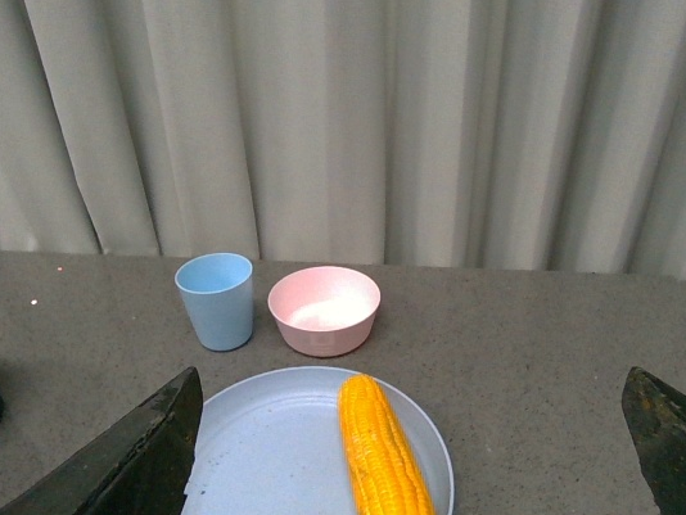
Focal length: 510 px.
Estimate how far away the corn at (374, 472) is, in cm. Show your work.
Real span ≈ 4.7 cm
Opposite edges: (351, 478), (415, 462)
Apparent span = √((415 - 351)² + (478 - 462)²) = 66 px
Depth = focal length · real span / apparent span = 510 · 4.7 / 66 = 36.3 cm
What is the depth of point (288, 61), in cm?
56.4
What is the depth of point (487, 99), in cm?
61.0
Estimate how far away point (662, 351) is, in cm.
53.4
